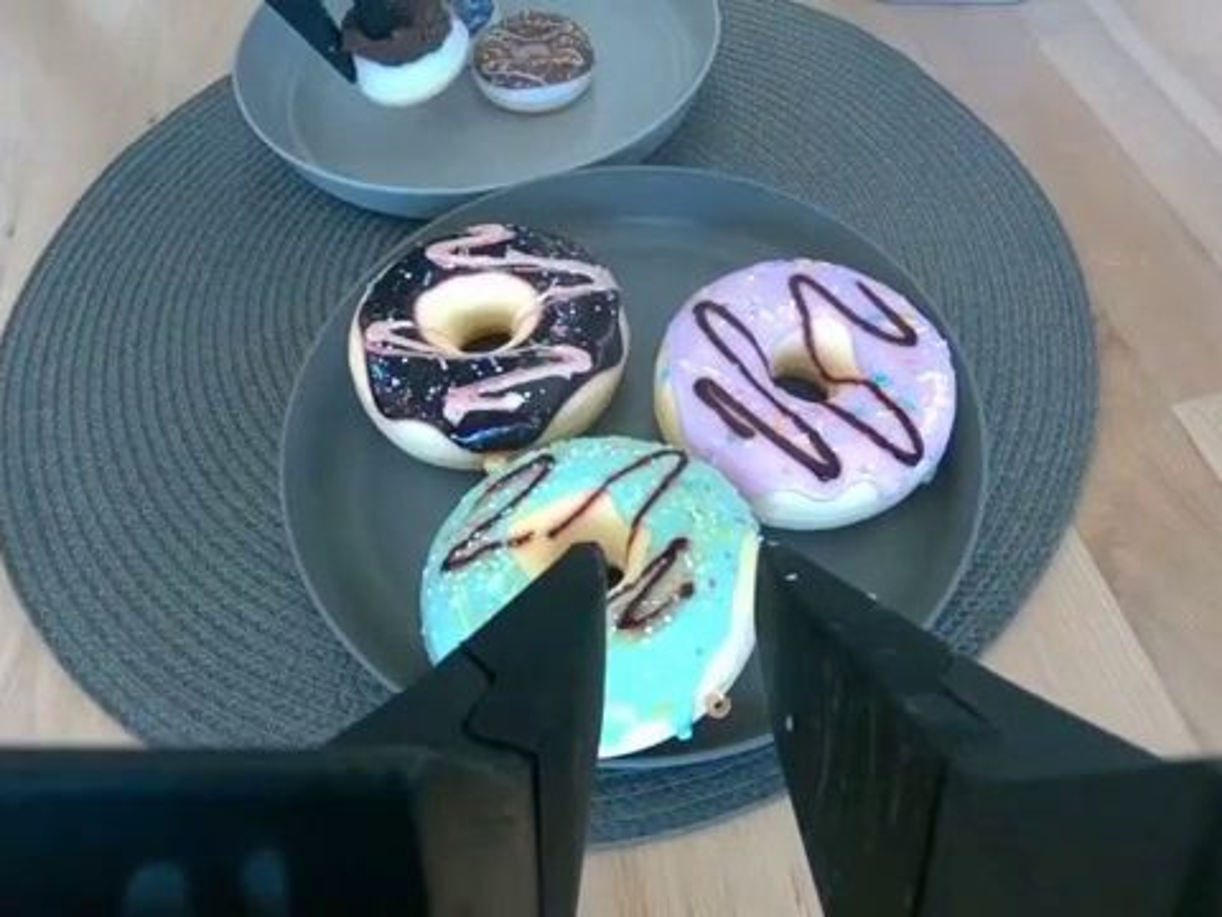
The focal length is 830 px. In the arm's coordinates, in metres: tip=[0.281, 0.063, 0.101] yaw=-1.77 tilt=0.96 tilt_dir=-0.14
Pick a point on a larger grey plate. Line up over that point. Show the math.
Larger grey plate: pixel (955, 513)
Going straight down, the gripper lands at: (691, 762)
Error right in the image ≈ 0.073 m
Error up in the image ≈ 0.063 m
Image right, in the arm's axes = (cos(yaw), sin(yaw)) = (cos(-1.77), sin(-1.77)) = (-0.198, -0.980)
Image up, in the arm's axes = (-sin(yaw), cos(yaw)) = (0.980, -0.198)
Move = error right × image right + error up × image up = 0.073 × (-0.198, -0.980) + 0.063 × (0.980, -0.198) = (0.047, -0.084) m
Goal = tip + move = (0.281, 0.063) + (0.047, -0.084) = (0.328, -0.021) m
Distance to move = √(0.047² + (-0.084)²) = 0.096 m
Lined up to begin with (within 0.02 m)? 0.096 ≥ 0.02, so no
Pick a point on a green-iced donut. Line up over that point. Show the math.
Green-iced donut: pixel (663, 653)
Going straight down, the gripper lands at: (691, 762)
Error right in the image ≈ -0.005 m
Error up in the image ≈ 0.017 m
Image right, in the arm's axes = (cos(yaw), sin(yaw)) = (cos(-1.77), sin(-1.77)) = (-0.198, -0.980)
Image up, in the arm's axes = (-sin(yaw), cos(yaw)) = (0.980, -0.198)
Move = error right × image right + error up × image up = -0.005 × (-0.198, -0.980) + 0.017 × (0.980, -0.198) = (0.018, 0.002) m
Goal = tip + move = (0.281, 0.063) + (0.018, 0.002) = (0.299, 0.065) m
Distance to move = √(0.018² + 0.002²) = 0.018 m
Lined up to begin with (within 0.02 m)? 0.018 < 0.02, so yes
